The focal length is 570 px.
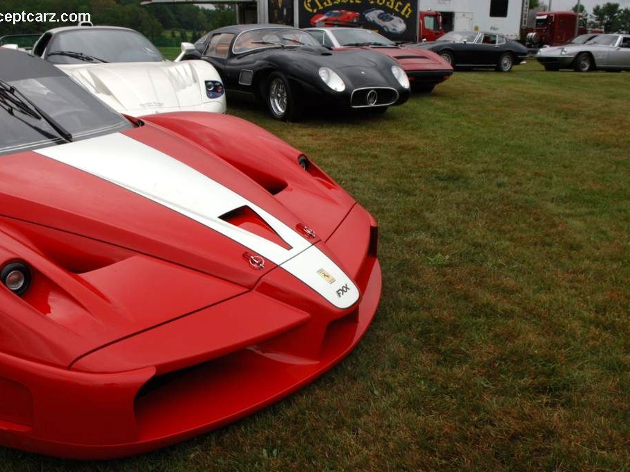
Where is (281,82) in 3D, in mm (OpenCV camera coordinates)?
(-385, -1773, 6610)

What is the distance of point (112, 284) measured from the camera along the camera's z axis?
1.62m

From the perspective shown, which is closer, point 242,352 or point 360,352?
point 242,352

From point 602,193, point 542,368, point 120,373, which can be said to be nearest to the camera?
point 120,373

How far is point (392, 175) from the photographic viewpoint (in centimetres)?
452

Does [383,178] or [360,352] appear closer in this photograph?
[360,352]

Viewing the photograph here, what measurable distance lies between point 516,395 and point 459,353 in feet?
0.93

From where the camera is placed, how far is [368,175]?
14.8ft

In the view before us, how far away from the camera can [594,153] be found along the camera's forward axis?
5.27 metres

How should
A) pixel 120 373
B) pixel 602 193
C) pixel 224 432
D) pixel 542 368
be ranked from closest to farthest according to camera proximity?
pixel 120 373 < pixel 224 432 < pixel 542 368 < pixel 602 193

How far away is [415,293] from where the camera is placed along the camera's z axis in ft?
8.54

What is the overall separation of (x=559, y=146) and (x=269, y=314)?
4.73 m

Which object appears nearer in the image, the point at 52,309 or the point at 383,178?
the point at 52,309

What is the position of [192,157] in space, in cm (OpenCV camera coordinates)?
(-51, -32, 238)

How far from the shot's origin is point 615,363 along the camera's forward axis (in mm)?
2081

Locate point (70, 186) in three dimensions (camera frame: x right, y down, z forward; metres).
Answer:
(-0.81, -0.17, 1.91)

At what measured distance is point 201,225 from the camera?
74.7 inches

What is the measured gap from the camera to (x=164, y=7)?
28.4m

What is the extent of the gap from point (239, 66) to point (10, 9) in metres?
22.9

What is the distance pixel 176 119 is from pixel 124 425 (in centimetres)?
188

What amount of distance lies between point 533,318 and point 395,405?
34.0 inches

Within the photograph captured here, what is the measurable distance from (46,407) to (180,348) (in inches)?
13.6

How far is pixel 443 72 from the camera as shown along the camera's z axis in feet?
28.4
